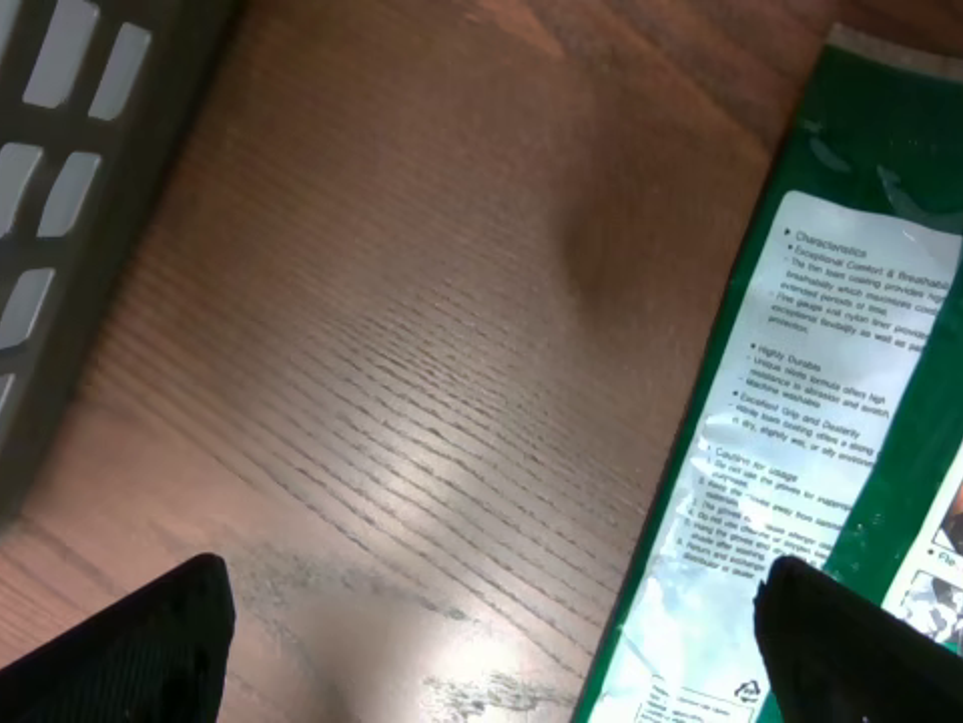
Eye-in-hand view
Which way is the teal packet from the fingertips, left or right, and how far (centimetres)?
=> right: 12.0 centimetres
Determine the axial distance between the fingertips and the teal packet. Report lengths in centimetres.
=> about 8.7 centimetres
